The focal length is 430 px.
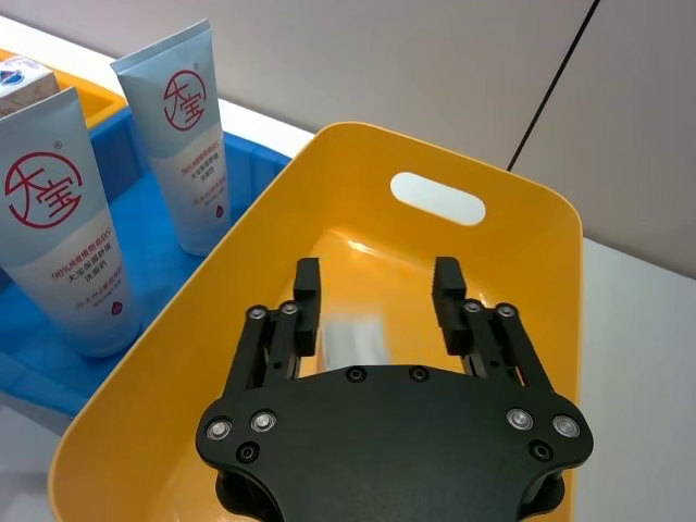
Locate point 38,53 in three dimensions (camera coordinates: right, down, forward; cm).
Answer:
(-40.5, -26.9, 55.0)

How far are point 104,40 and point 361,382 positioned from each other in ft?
1.985

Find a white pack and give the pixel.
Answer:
(353,339)

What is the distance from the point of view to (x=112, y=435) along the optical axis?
0.182m

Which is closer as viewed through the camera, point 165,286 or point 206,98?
point 206,98

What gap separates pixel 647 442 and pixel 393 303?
0.724 feet

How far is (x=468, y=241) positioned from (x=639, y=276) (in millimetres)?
216

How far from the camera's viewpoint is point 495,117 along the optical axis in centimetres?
40.6

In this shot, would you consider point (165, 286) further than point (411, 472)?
Yes

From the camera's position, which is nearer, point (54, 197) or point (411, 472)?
point (411, 472)

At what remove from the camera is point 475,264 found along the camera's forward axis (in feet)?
1.173

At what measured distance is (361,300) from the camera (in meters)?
0.358

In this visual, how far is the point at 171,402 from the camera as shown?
21.9 cm

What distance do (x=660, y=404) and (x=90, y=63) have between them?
28.57 inches

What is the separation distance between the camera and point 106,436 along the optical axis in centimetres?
17.8

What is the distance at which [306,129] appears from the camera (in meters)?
0.508

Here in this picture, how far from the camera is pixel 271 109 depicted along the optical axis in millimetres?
502

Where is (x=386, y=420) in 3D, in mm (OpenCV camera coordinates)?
(10, 43, 115)
